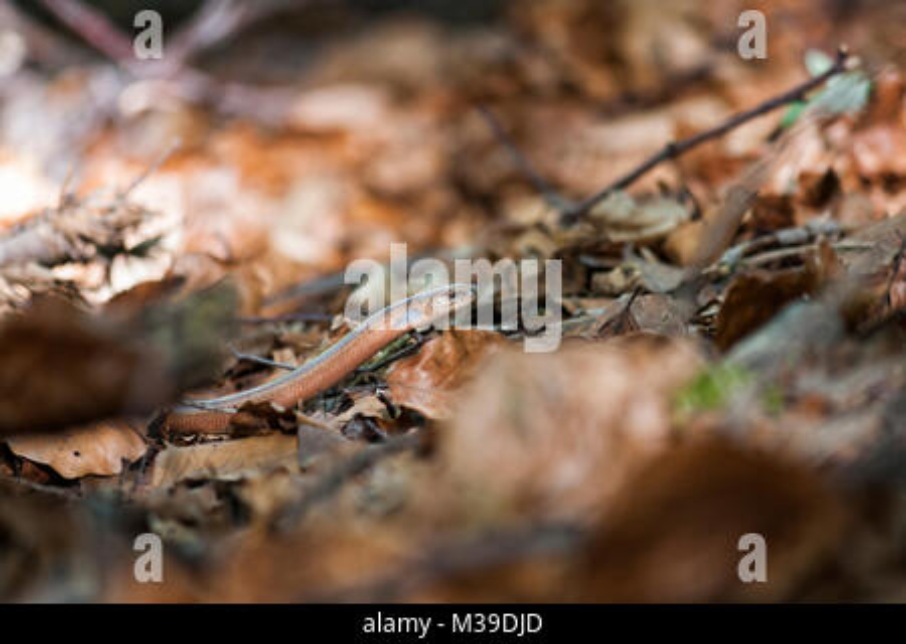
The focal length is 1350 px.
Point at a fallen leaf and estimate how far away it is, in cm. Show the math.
Position in the image: (562, 423)
Edges: (447, 473), (699, 361)
Size in the image = √((699 - 447)² + (473 - 361)²) = 276 px
Real size ≈ 7.0 cm
Distance = focal length · real size / size in the image = 1350 · 7.0 / 276 = 34.2 cm
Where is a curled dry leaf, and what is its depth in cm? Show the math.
Position in the image: (709, 528)
Edges: (582, 558), (840, 502)
Size in the image = √((840 - 582)² + (558 - 502)²) = 264 px
Real size ≈ 6.5 cm
Distance = focal length · real size / size in the image = 1350 · 6.5 / 264 = 33.2 cm
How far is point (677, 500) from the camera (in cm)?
32.9
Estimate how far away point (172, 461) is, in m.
0.486
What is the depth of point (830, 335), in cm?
40.4
